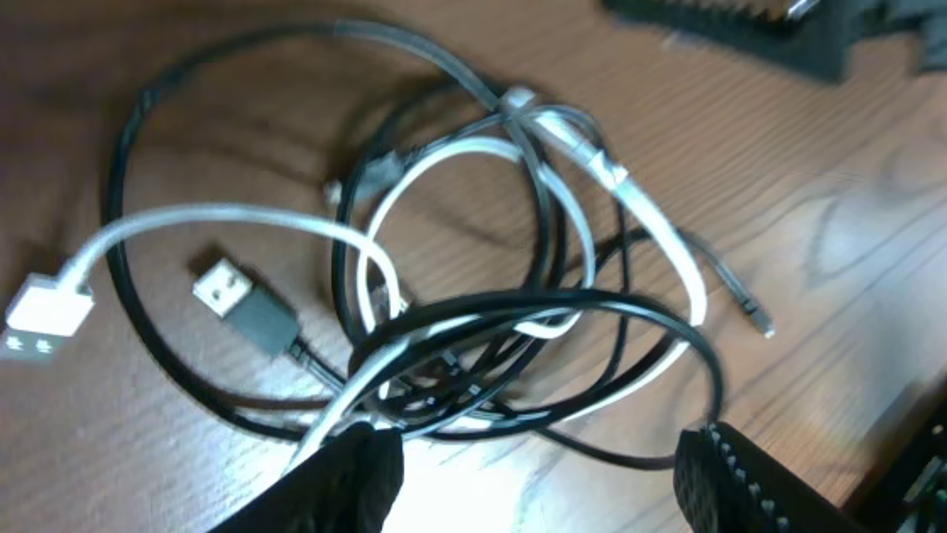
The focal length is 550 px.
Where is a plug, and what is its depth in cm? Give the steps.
Pixel: (49, 310)
Edges: (17, 359), (62, 288)
Size in pixels = sqrt((62 - 17)^2 + (359 - 288)^2) = 84 px
True size: about 2.3 cm
Distance = focal length * true size / size in pixels = 550 * 2.3 / 84 = 15.1 cm
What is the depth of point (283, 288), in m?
0.185
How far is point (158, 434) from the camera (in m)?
0.169
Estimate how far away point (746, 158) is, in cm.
29.8
